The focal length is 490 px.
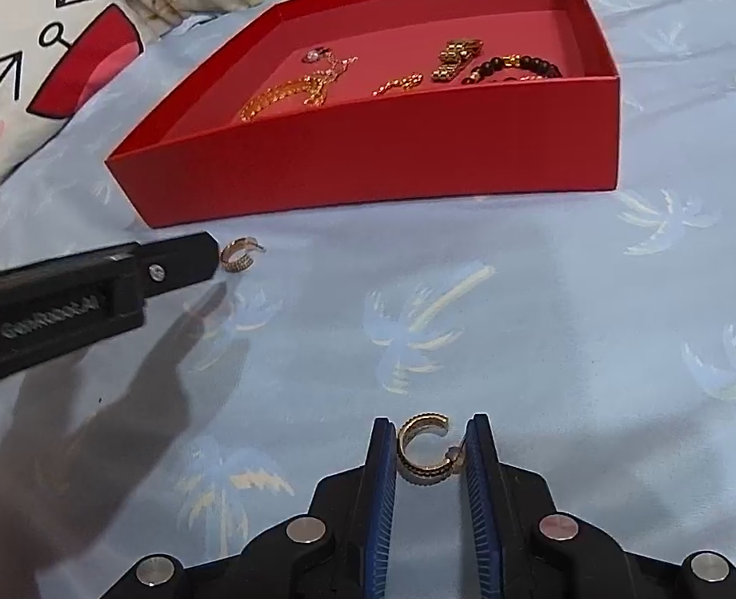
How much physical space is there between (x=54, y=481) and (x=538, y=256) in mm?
209

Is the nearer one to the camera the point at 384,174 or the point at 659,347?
the point at 659,347

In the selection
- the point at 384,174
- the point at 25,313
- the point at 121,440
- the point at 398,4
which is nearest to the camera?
the point at 25,313

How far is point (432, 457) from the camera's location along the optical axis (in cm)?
12.9

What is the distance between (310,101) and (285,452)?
235mm

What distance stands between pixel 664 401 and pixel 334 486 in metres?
0.090

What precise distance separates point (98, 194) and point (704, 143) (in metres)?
0.387

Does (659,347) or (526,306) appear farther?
(526,306)

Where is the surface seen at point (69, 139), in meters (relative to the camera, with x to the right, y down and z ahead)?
(-0.356, -0.186, 0.486)

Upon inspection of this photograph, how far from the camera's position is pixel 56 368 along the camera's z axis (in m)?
0.209

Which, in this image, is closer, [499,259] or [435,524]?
[435,524]

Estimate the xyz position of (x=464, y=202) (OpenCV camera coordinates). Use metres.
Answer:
(0.038, -0.039, 0.195)

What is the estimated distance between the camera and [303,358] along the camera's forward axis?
166mm

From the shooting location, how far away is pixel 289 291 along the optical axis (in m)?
0.190

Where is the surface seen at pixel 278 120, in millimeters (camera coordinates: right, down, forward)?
(-37, -70, 186)

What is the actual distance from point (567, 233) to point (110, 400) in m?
0.190

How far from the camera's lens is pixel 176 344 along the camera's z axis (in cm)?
19.1

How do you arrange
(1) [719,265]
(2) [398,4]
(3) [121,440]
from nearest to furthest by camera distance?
(1) [719,265] → (3) [121,440] → (2) [398,4]

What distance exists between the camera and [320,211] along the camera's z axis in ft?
0.718

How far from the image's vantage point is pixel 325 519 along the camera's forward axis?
0.086m

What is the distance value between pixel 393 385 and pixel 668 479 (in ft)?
0.274

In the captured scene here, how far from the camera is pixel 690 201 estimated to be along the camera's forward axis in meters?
0.160

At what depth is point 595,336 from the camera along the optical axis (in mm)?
137
